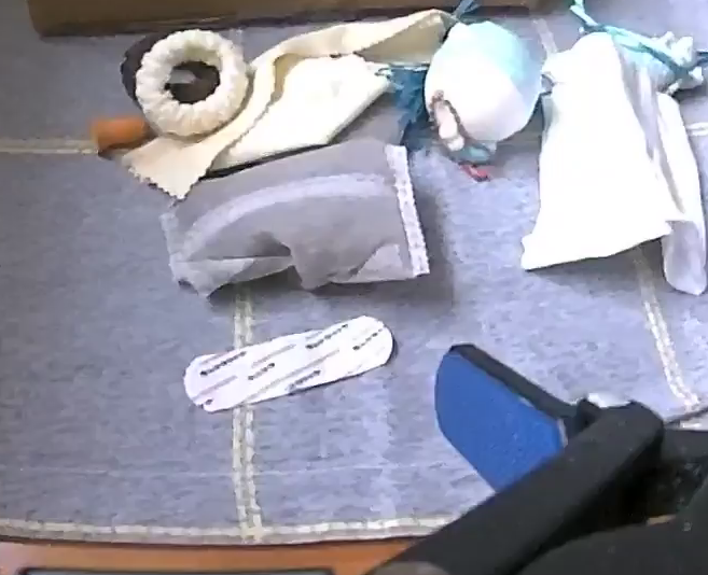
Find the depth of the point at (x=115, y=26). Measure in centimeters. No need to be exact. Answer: 35
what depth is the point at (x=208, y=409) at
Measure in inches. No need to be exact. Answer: 10
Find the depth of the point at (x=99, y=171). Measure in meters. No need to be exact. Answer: 0.30
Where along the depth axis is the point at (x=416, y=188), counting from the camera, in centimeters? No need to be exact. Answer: 31
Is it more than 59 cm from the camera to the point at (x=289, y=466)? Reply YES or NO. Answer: NO
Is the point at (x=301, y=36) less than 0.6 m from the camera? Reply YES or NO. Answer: YES
